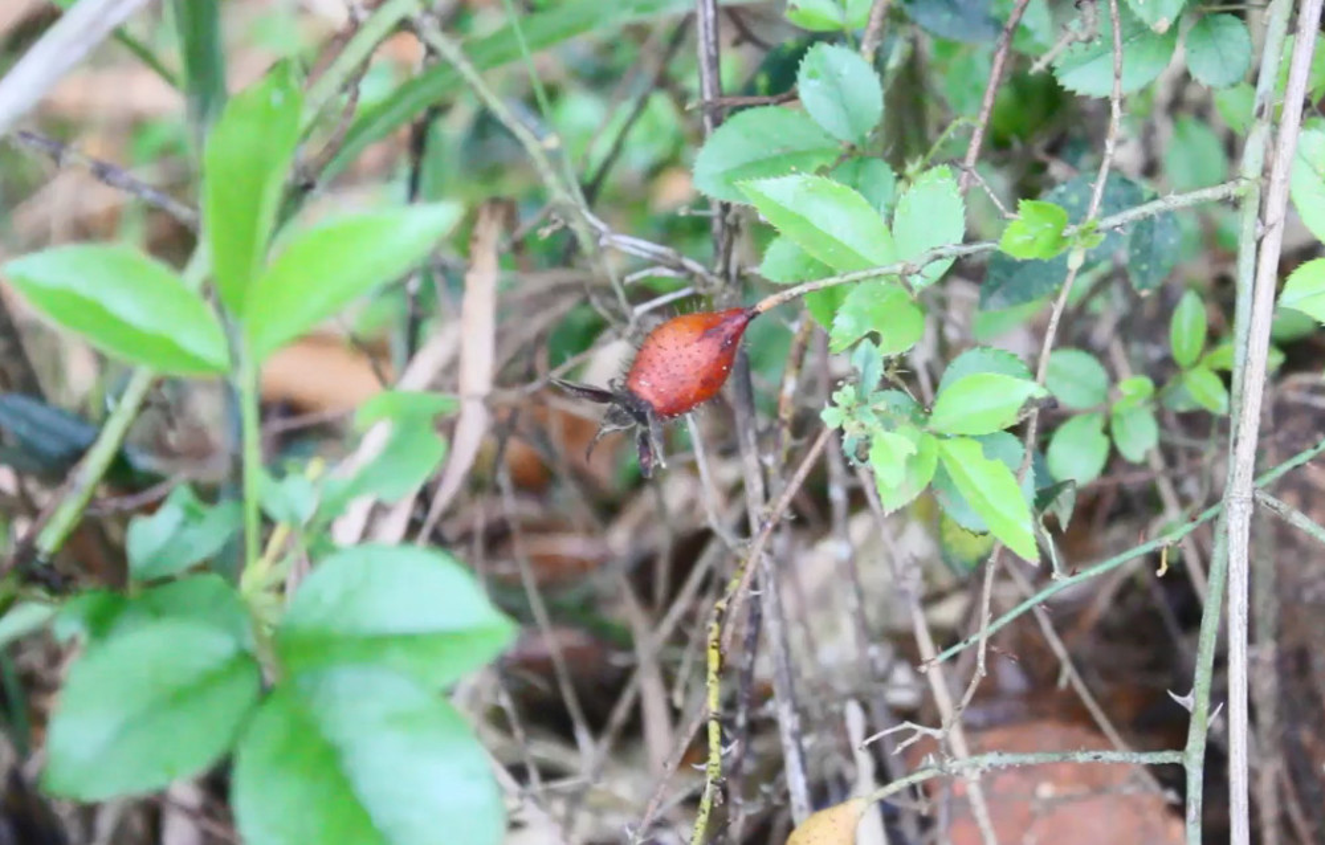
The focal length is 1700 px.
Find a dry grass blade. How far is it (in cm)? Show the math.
Pixel: (473, 356)
Edge pixels: (428, 534), (494, 200)
Size in pixels = sqrt((494 - 428)^2 + (534 - 200)^2) = 340 px
Actual size: about 7.3 cm
Depth = focal length * actual size / size in pixels = 1700 * 7.3 / 340 = 36.5 cm
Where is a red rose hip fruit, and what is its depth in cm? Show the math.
Pixel: (671, 378)
Edge pixels: (588, 449), (753, 309)
Size in pixels = sqrt((753 - 588)^2 + (449 - 309)^2) = 216 px
Actual size: about 3.5 cm
Depth = focal length * actual size / size in pixels = 1700 * 3.5 / 216 = 27.5 cm
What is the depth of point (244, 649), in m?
0.240
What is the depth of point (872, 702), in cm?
36.1
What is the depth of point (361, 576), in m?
0.236
